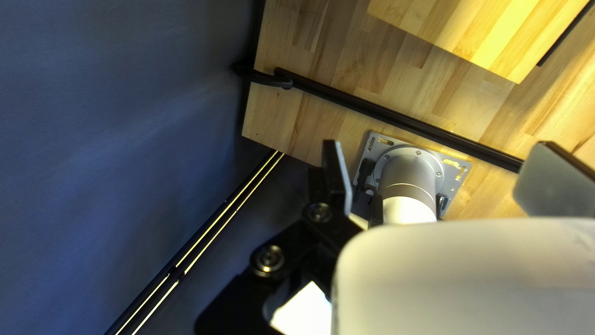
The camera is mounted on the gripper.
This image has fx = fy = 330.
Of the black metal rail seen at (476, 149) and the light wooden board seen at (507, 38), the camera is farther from the black metal rail.
